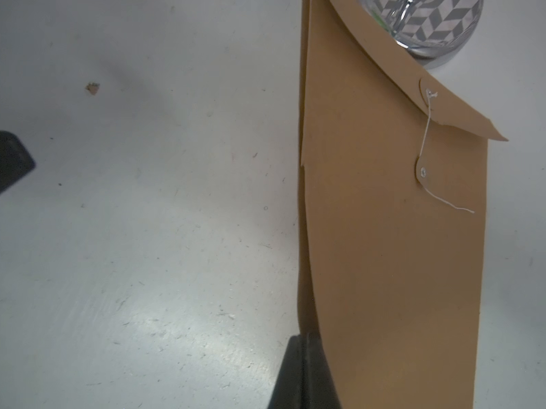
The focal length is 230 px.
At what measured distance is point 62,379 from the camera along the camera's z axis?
19.2 centimetres

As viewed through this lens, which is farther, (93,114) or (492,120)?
(492,120)

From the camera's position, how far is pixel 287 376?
2.64 inches

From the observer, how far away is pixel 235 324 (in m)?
0.207

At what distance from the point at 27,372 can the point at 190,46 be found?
11.58 inches

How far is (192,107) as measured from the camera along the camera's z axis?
0.220 metres

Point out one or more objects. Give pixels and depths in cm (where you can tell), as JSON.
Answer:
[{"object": "thin white string", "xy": [427, 130]}, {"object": "round button", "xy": [422, 172], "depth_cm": 20.7}]

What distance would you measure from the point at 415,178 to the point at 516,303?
18.8 centimetres

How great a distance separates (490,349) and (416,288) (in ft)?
0.415

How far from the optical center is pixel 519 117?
25.8cm

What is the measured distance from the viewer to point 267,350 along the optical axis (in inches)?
8.16

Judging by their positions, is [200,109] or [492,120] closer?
[200,109]

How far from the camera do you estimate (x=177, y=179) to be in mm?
213

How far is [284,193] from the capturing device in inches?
8.69

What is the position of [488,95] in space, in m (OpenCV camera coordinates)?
(0.251, -0.118, 0.256)

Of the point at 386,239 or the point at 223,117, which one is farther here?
the point at 223,117

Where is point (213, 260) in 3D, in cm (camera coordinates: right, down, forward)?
(-5.4, 4.8, 21.0)

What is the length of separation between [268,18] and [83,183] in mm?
226
